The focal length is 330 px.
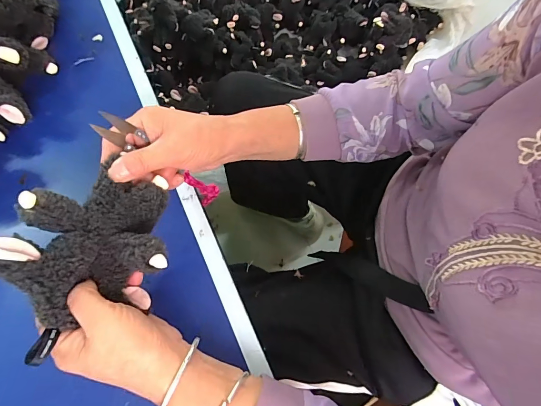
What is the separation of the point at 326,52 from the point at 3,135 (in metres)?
0.853

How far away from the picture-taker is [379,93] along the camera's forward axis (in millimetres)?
378

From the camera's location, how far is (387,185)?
19.91 inches

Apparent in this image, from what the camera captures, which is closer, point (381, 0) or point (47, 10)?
point (47, 10)

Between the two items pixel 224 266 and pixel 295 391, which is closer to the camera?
pixel 295 391

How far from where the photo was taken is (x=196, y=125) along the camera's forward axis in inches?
12.38

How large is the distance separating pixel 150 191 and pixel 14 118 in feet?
0.732

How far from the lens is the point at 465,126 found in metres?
0.335

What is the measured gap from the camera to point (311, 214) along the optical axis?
0.830 m

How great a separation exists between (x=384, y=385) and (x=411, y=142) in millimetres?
301

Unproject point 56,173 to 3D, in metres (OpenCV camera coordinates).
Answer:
(-0.267, -0.038, 0.413)

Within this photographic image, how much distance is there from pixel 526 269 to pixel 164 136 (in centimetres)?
30.5

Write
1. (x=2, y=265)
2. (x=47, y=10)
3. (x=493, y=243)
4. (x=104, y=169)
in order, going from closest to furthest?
1. (x=2, y=265)
2. (x=493, y=243)
3. (x=104, y=169)
4. (x=47, y=10)

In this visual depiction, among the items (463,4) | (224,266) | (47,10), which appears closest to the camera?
(224,266)

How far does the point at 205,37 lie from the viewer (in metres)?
0.918

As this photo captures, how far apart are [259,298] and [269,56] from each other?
0.807 meters

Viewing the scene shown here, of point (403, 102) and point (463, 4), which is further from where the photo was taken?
point (463, 4)

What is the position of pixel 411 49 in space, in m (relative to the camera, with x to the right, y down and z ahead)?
(0.431, -0.469, 0.998)

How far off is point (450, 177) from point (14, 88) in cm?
50.1

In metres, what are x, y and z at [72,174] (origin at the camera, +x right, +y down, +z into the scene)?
(-0.251, -0.037, 0.420)

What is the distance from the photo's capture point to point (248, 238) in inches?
37.64

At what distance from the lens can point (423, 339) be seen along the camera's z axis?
1.363 ft

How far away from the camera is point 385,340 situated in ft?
1.414
